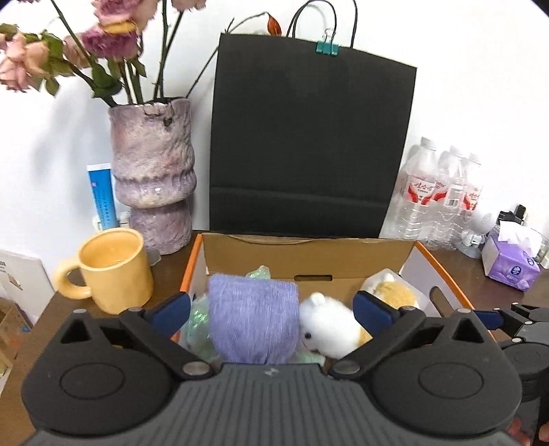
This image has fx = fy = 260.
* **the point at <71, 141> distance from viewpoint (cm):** 38.6
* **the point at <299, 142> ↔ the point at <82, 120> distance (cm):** 42.8
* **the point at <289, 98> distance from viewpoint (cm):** 27.6
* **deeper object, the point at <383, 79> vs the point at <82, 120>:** point at <82, 120>
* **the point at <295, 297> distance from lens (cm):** 26.6
